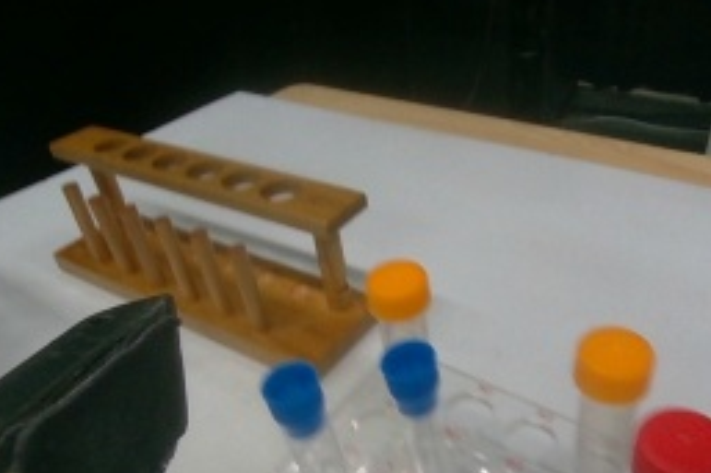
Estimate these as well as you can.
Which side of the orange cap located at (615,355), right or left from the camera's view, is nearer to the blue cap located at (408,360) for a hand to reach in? Left
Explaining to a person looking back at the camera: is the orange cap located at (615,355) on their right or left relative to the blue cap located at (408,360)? Left
